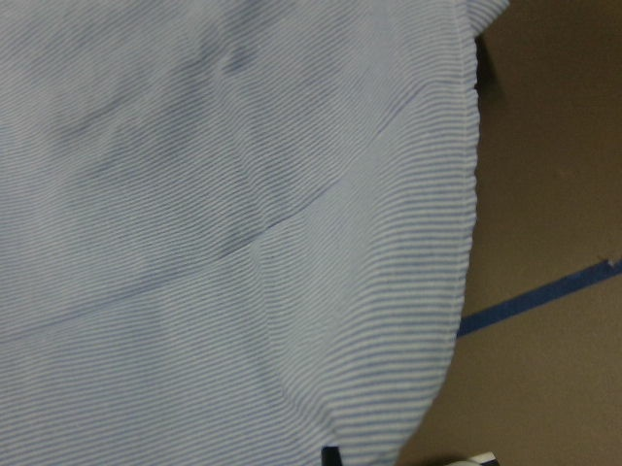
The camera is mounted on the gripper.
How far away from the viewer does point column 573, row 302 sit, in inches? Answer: Approximately 9.7 in.
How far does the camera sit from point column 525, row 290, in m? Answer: Approximately 0.250 m.
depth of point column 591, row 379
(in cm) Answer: Approximately 25.2 cm.
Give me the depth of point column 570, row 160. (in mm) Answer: Approximately 234 mm.
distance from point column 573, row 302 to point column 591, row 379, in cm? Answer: Approximately 4.7 cm.
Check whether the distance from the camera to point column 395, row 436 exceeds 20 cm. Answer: Nope.
